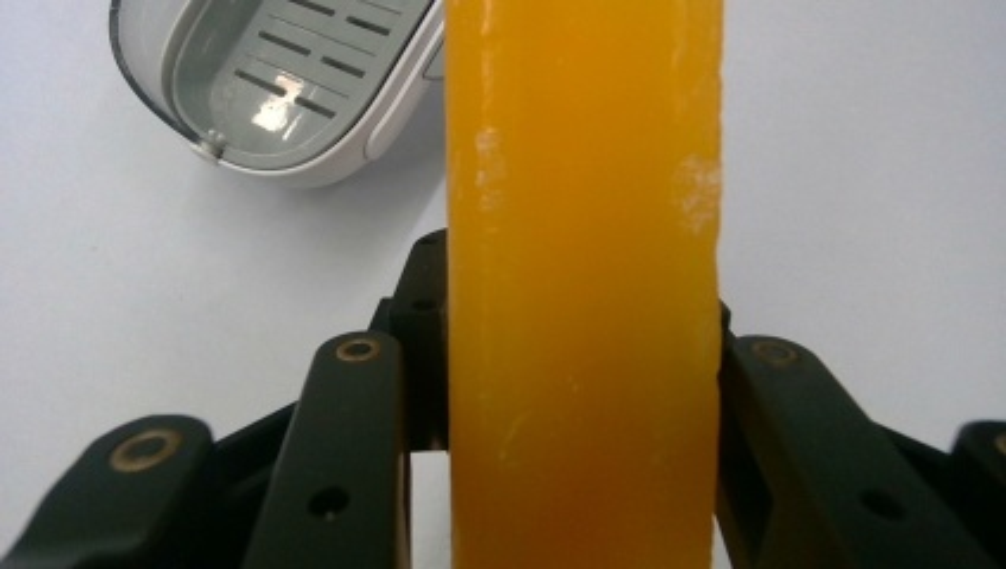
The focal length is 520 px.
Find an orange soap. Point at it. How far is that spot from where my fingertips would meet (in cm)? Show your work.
Where the fingertips would meet: pixel (525, 262), depth ≈ 10.8 cm
Orange soap: pixel (584, 77), depth ≈ 6.7 cm
Ahead = object depth - fingertip depth = 6.7 - 10.8 = -4.1 cm
Right of the fingertips ≈ 0.6 cm
Down from the fingertips ≈ -2.2 cm
Distance = sqrt(ahead^2 + right^2 + down^2) = sqrt((-4.1)^2 + 0.6^2 + (-2.2)^2) = 4.7 cm
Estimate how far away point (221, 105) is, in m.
0.177
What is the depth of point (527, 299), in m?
0.069
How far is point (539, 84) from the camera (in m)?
0.067
